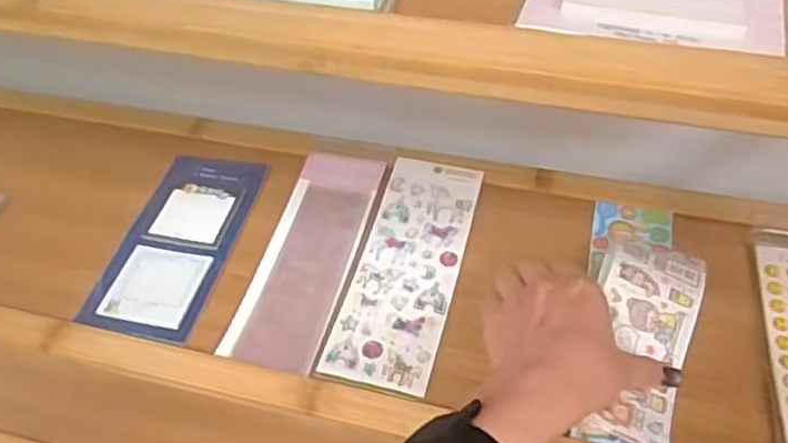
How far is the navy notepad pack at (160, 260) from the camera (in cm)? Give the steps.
Opposite edges: (220, 159), (127, 335)
Physical span ≈ 14.7 cm
Apparent span = √((220 − 127)² + (335 − 159)²) = 199 px
Focal length ≈ 700 px
Depth = focal length × physical span ÷ apparent span = 700 × 14.7 ÷ 199 = 51.7 cm
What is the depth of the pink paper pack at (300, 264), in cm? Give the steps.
Opposite edges: (343, 155), (261, 367)
Physical span ≈ 16.3 cm
Apparent span = √((343 − 261)² + (367 − 155)²) = 227 px
Depth = focal length × physical span ÷ apparent span = 700 × 16.3 ÷ 227 = 50.3 cm
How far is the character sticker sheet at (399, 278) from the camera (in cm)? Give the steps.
Opposite edges: (431, 162), (368, 386)
Physical span ≈ 16.4 cm
Apparent span = √((431 − 368)² + (386 − 162)²) = 233 px
Depth = focal length × physical span ÷ apparent span = 700 × 16.4 ÷ 233 = 49.3 cm
